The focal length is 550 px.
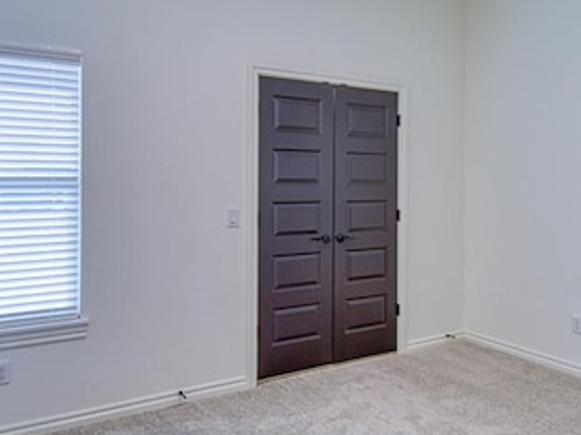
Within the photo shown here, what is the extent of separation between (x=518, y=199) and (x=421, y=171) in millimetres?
778

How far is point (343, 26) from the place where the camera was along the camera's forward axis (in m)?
3.99

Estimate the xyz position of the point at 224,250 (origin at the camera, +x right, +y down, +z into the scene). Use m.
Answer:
(-0.42, 0.20, 3.64)

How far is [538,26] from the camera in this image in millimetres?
4050

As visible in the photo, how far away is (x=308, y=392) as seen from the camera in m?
3.66

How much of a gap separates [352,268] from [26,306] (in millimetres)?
2201

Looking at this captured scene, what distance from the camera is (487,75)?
4.50 m

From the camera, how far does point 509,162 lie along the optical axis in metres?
4.36

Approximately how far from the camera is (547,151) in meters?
4.06

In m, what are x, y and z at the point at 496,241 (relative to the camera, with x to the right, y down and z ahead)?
(1.69, 0.18, 4.50)

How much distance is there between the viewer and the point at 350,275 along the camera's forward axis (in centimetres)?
420

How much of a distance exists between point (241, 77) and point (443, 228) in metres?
2.20

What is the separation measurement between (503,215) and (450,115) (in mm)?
952

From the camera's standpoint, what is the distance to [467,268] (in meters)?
4.79

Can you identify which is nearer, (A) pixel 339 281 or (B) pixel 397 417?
(B) pixel 397 417

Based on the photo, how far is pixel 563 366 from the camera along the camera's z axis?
13.2 feet

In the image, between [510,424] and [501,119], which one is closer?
[510,424]

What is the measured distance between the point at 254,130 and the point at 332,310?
4.76 feet

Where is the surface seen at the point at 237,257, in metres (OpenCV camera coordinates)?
(-0.34, 0.25, 3.68)

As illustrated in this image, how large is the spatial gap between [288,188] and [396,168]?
1018 mm

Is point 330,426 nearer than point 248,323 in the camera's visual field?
Yes
